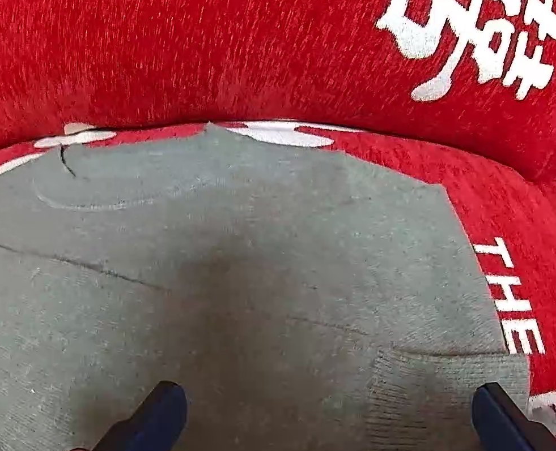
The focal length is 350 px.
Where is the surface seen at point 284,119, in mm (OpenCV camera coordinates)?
(4, -95, 304)

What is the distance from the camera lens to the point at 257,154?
0.249 meters

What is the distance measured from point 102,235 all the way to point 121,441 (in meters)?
0.145

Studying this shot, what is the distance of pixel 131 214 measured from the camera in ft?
0.672

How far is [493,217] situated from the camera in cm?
25.1

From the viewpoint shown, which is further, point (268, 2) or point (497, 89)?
point (497, 89)

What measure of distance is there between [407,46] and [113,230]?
9.49 inches

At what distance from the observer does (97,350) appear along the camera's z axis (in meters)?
0.142

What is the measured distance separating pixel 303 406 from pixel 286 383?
1.2 centimetres

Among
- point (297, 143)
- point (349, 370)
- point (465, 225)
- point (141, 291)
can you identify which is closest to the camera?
point (349, 370)

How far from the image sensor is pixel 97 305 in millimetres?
159

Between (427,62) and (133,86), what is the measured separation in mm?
230

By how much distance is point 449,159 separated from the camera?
0.304 meters

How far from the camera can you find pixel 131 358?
0.141m

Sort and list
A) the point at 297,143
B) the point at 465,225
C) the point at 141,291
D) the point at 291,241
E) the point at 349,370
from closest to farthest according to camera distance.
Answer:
the point at 349,370
the point at 141,291
the point at 291,241
the point at 465,225
the point at 297,143

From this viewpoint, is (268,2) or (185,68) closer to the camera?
(268,2)

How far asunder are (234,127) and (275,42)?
0.280ft

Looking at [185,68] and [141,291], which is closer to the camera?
[141,291]

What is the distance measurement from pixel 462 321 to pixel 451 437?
6.2 cm

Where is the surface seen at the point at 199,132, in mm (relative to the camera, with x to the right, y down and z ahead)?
(-66, -78, 279)

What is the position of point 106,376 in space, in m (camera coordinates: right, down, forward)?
(-0.080, 0.063, 0.134)

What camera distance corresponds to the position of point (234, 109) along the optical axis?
0.284m

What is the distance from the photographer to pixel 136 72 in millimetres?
240
